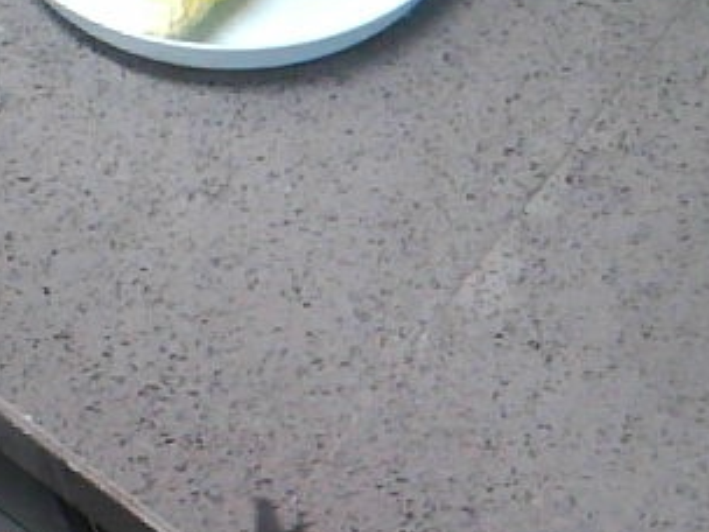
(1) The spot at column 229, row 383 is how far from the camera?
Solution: The camera is 33.8 cm from the spot at column 229, row 383.
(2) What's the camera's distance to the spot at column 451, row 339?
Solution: The depth is 35.4 cm.
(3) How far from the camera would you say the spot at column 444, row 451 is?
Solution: The camera is 33.2 cm from the spot at column 444, row 451.
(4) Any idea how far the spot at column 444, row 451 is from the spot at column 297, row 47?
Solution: That's roughly 14.7 cm.
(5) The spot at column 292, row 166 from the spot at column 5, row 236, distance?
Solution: 9.7 cm or so.
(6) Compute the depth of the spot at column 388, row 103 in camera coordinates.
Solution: 40.5 cm.
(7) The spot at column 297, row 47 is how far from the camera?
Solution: That's 39.1 cm.
